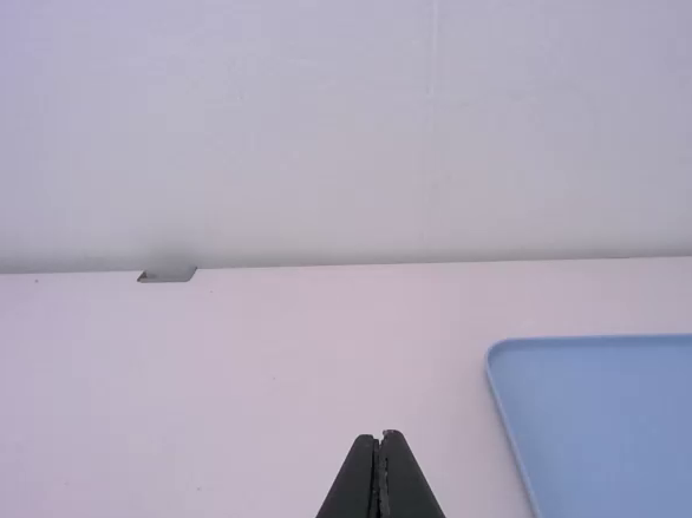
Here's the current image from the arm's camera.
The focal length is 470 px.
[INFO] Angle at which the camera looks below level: 28°
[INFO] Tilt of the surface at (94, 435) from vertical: 90°
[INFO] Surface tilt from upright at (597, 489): 90°
